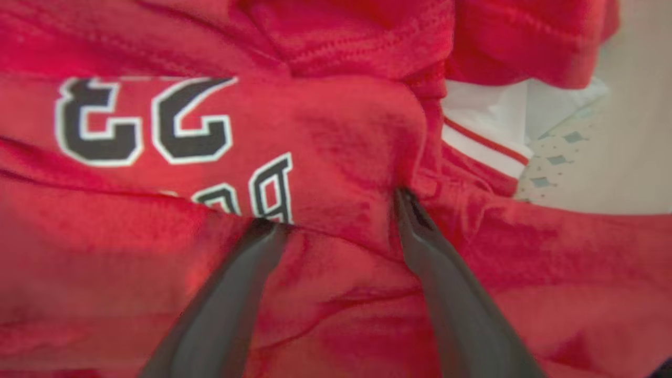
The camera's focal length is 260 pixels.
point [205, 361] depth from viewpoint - 0.053 metres.
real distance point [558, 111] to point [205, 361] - 0.167 metres.
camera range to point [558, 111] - 0.116 metres.
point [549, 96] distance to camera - 0.114 metres.
